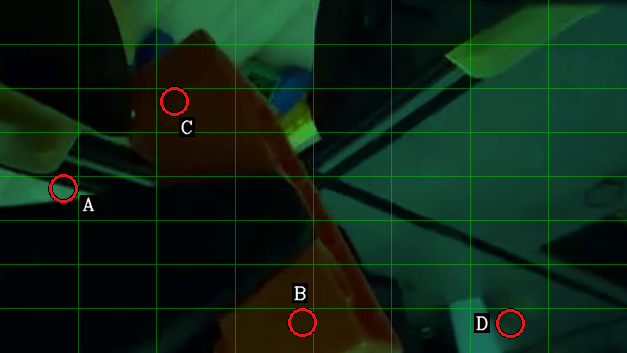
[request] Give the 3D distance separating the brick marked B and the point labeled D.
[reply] ~4.19 m
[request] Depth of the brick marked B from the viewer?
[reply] 0.09 m.
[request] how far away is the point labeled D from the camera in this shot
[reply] 3.90 m from the camera.
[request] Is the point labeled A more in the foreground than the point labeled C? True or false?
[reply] false
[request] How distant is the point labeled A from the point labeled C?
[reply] The distance is about 0.57 m.
